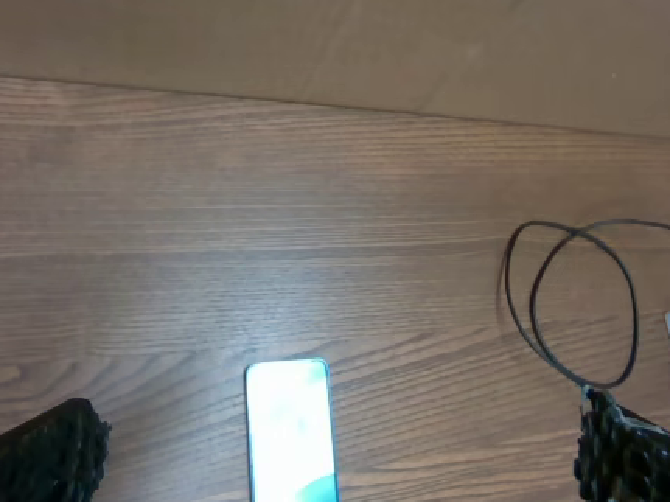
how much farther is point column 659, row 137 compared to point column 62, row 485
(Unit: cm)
Roughly 66.3 cm.
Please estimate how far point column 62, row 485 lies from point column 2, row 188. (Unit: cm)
Roughly 42.9 cm.
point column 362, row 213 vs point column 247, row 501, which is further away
Point column 362, row 213.
